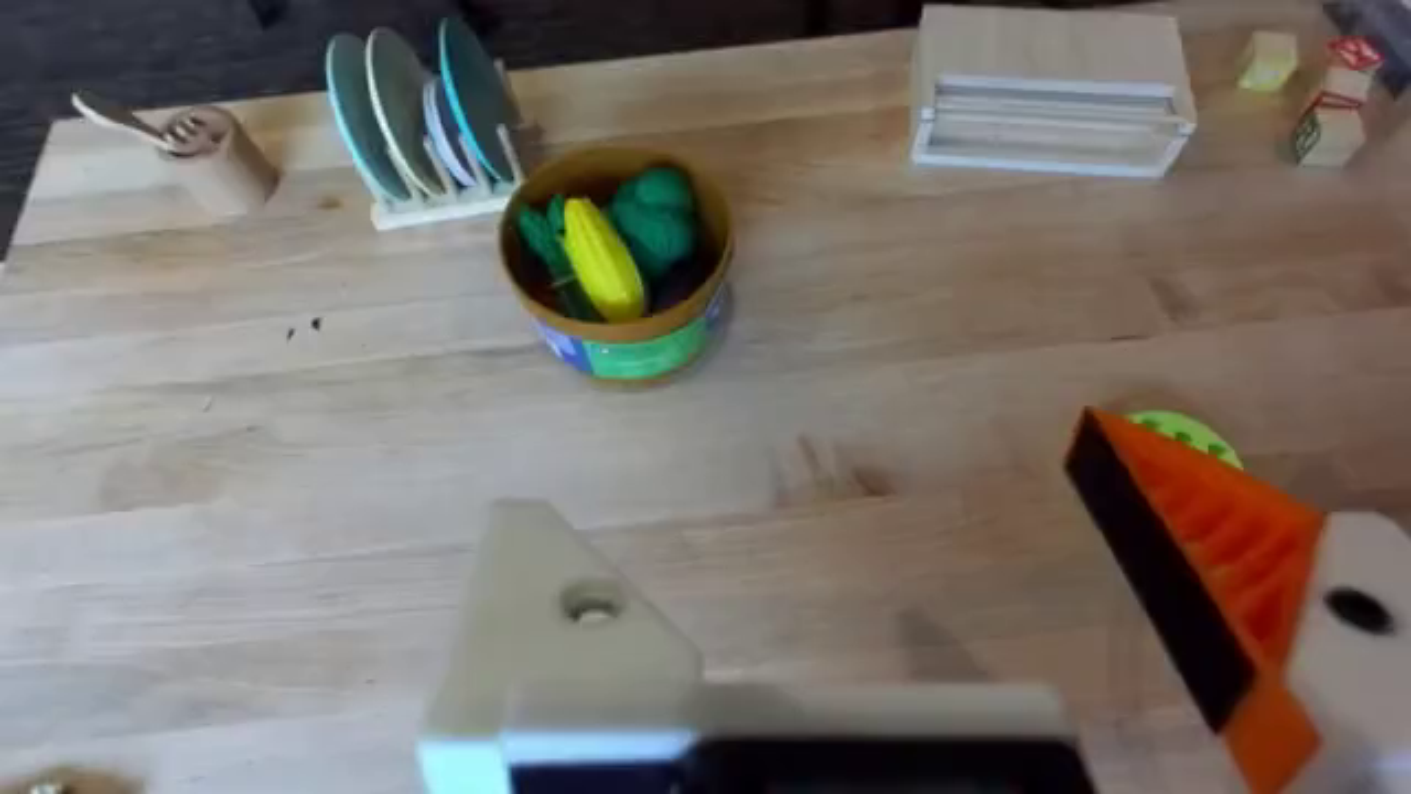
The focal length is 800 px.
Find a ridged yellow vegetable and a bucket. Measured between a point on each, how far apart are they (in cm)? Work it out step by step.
Ridged yellow vegetable: pixel (605, 267), depth ~ 46.3 cm
Bucket: pixel (633, 351), depth ~ 47.2 cm
Gap across the image ~ 5.0 cm
Depth gap = 47.2 - 46.3 = 0.9 cm
Distance = sqrt(gap across the image**2 + depth gap**2) = sqrt(5.0**2 + 0.9**2) = 5.1 cm
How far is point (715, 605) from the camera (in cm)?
47.2
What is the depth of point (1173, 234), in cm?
57.2
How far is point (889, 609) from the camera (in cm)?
46.5
